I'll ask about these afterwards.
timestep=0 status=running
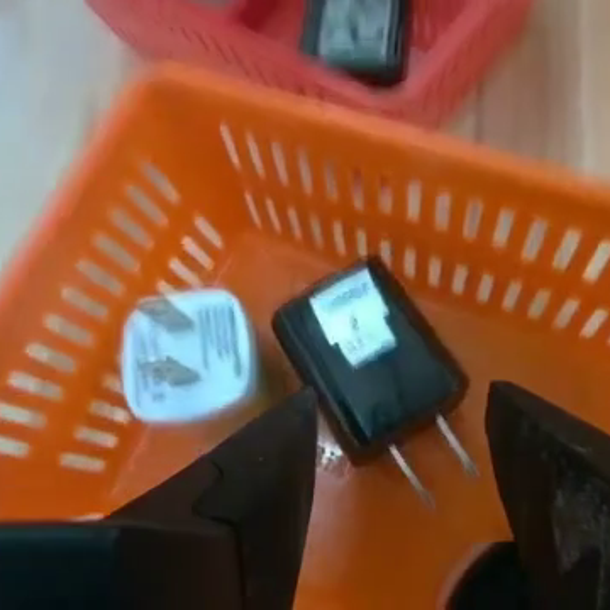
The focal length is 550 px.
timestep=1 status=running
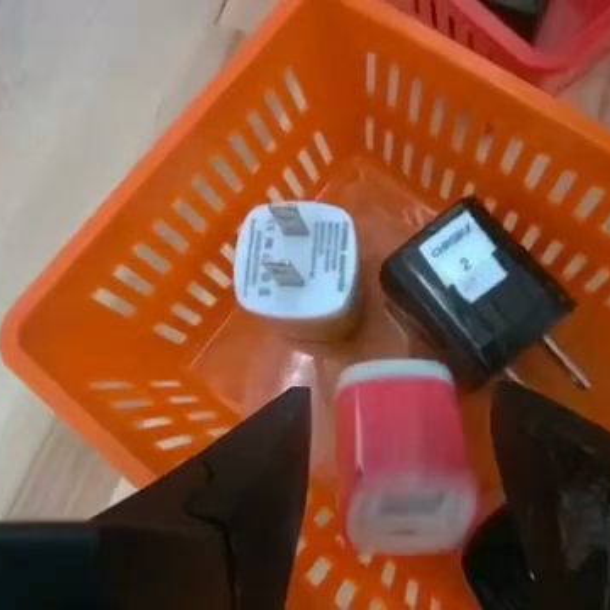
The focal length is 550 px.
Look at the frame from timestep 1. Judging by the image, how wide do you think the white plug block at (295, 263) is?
3.2 centimetres
